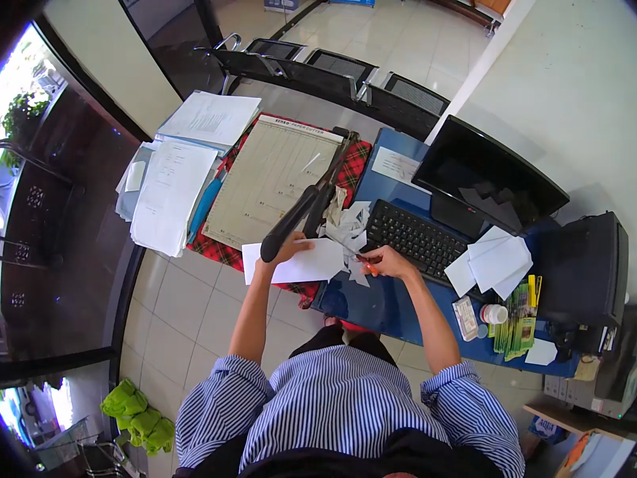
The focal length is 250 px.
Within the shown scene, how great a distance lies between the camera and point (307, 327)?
1.417m

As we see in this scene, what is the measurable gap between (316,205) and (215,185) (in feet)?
1.026

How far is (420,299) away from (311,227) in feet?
1.034

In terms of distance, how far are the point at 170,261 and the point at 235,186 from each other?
110.6cm

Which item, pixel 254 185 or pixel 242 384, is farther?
pixel 254 185

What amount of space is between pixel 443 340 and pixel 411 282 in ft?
0.468

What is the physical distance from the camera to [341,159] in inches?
24.90

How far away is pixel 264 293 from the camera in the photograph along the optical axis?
459mm

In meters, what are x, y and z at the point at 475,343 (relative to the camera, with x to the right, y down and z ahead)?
(0.465, 0.316, 0.574)

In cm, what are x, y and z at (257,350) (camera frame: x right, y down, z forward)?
(-11.5, 20.2, 40.6)

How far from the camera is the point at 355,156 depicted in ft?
2.316

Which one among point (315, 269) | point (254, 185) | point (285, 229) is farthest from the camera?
point (254, 185)

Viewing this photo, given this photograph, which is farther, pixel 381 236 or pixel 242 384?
pixel 381 236

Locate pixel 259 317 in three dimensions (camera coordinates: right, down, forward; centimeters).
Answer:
(-11.2, 14.5, 43.2)

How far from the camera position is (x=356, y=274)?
0.614 metres

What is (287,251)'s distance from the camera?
1.745 ft

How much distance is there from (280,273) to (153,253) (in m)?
1.295

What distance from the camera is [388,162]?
690 mm

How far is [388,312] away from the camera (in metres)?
0.792

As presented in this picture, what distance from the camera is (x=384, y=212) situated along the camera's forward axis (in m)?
0.638

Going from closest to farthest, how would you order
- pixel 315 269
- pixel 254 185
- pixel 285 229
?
pixel 285 229 → pixel 315 269 → pixel 254 185

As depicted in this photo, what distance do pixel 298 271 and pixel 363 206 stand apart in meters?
0.254
